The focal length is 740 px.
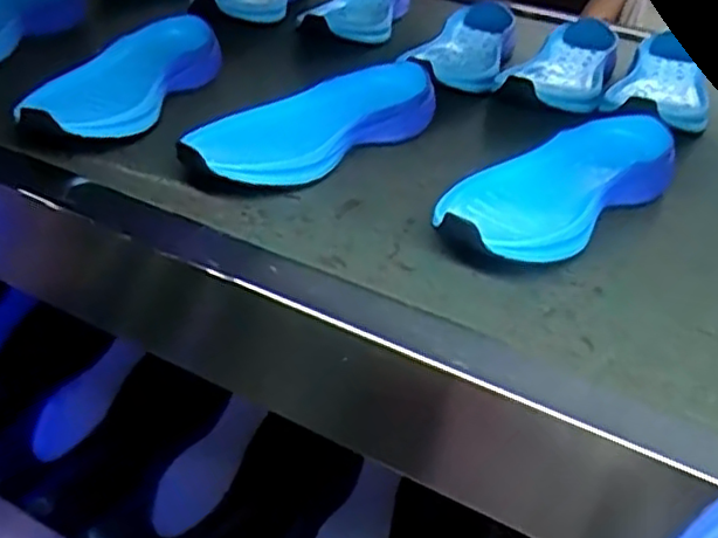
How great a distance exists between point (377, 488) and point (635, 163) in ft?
1.516

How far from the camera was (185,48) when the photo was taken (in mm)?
688

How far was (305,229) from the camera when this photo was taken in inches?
20.44

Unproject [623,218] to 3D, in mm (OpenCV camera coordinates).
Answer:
(202, -39, 565)

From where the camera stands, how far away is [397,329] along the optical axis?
417mm

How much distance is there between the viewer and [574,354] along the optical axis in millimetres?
424

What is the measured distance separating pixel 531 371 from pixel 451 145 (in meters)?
0.325

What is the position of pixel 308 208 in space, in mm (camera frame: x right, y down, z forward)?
(-37, -44, 542)

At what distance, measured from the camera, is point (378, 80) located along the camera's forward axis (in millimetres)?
667

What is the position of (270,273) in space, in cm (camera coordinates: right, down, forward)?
(-5.4, 0.3, 45.7)

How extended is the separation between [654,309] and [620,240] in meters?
0.082

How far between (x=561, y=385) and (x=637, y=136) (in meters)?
0.285

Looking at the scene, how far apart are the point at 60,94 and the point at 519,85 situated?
0.409m

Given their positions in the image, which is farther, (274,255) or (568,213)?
(568,213)

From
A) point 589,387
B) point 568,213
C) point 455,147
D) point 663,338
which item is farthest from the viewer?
point 455,147

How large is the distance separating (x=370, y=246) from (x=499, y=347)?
127 millimetres

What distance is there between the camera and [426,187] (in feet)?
1.913

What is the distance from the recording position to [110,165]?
569 mm

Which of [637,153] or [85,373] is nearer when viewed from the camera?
[637,153]

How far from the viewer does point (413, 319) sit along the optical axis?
0.429 m

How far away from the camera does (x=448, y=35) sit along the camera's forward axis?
85.1 centimetres

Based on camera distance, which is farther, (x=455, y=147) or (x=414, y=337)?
(x=455, y=147)

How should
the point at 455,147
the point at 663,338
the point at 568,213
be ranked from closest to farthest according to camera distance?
the point at 663,338, the point at 568,213, the point at 455,147
